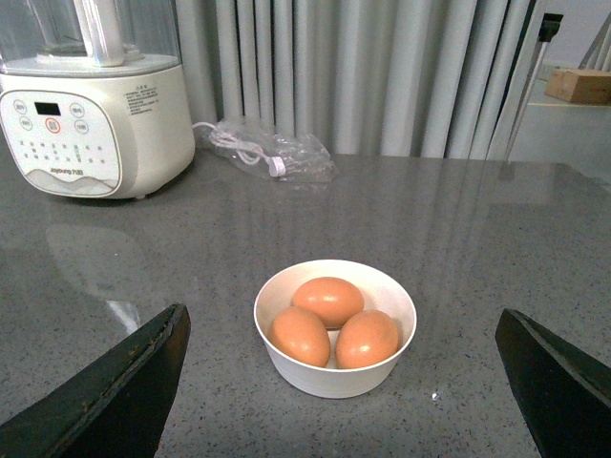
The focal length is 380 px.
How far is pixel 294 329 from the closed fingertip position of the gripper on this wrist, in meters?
0.171

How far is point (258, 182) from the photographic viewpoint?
23.60 inches

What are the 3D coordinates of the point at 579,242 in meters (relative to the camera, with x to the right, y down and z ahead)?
(0.333, 0.011, 0.458)

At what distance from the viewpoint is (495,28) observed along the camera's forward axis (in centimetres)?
59.3

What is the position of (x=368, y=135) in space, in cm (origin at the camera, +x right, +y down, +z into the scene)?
(12.1, -19.2, 73.6)

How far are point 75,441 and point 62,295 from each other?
1.182 feet

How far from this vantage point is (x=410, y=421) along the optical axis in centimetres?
25.5

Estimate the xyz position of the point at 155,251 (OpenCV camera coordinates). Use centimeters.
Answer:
(-17.1, 2.0, 42.9)

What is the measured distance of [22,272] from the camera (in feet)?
1.282

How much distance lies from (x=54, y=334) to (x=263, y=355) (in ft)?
0.585

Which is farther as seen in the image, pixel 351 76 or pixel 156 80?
pixel 351 76

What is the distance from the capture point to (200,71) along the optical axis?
657 mm

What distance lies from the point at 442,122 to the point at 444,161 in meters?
0.072

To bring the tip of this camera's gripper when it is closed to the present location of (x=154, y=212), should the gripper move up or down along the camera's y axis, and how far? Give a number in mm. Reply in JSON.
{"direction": "up", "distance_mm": 52}

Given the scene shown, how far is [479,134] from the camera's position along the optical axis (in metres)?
0.697

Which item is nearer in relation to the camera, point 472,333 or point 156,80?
point 472,333

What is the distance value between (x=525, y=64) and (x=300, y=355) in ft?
2.143

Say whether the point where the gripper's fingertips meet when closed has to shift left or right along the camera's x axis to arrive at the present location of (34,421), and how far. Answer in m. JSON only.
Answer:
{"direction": "left", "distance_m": 0.052}

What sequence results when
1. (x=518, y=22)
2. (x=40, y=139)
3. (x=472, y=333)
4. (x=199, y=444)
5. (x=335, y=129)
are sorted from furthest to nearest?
(x=335, y=129)
(x=518, y=22)
(x=40, y=139)
(x=472, y=333)
(x=199, y=444)

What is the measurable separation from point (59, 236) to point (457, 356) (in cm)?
45.5

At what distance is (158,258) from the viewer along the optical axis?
1.370 ft

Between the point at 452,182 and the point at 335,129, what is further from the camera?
the point at 335,129

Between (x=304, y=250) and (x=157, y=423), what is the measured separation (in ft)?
1.158

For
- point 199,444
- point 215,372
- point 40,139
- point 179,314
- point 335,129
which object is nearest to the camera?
point 179,314

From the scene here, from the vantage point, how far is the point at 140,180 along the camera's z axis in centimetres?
50.1

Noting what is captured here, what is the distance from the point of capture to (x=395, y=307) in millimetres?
297

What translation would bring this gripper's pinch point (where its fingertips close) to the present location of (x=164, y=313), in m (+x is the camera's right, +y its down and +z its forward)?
(-0.042, -0.003, -0.008)
